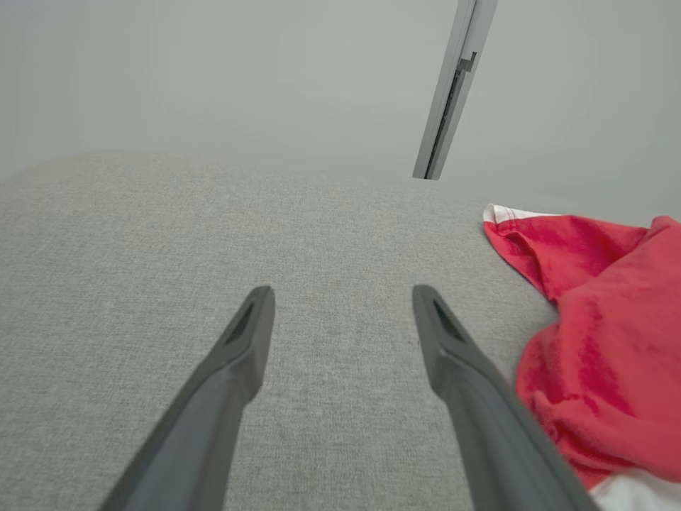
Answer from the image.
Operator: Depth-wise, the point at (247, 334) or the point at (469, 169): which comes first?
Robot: the point at (247, 334)
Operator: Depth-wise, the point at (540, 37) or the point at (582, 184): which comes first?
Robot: the point at (540, 37)
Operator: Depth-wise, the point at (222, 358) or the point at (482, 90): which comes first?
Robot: the point at (222, 358)
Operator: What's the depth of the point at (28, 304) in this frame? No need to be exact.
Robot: 0.21m
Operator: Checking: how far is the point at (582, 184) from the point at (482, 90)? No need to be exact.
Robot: 0.38m
